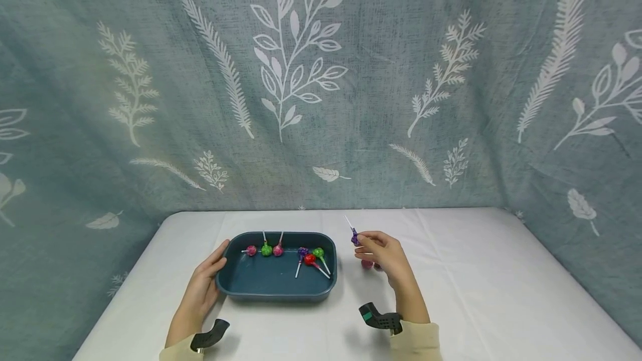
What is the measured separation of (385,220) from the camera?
712 mm

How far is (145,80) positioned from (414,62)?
0.508 m

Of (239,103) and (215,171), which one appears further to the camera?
(215,171)

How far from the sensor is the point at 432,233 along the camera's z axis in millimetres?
665

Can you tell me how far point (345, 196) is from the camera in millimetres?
699

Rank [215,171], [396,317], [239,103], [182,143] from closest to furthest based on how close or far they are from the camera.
1. [396,317]
2. [239,103]
3. [182,143]
4. [215,171]

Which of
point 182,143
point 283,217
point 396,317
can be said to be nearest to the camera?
point 396,317

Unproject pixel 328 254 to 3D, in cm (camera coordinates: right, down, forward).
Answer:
(3.5, 19.9, 59.4)

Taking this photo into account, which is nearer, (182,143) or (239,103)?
(239,103)

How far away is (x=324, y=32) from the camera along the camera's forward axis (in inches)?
17.01

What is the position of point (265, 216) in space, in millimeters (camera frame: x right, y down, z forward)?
(-140, 119, 731)

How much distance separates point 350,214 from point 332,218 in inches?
2.41

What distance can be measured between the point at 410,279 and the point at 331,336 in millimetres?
202

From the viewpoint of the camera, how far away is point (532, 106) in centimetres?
48.7

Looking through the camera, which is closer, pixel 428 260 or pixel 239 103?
pixel 239 103

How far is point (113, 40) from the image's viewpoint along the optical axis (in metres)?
0.426

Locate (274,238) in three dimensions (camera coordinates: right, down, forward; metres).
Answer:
(-0.092, 0.154, 0.589)

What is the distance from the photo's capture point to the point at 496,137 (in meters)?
0.527

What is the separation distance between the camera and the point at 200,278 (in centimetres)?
47.0

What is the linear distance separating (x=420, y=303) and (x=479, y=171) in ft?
1.476

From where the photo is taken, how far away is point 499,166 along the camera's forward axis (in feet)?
1.966

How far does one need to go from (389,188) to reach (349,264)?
0.822ft

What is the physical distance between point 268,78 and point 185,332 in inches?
20.22
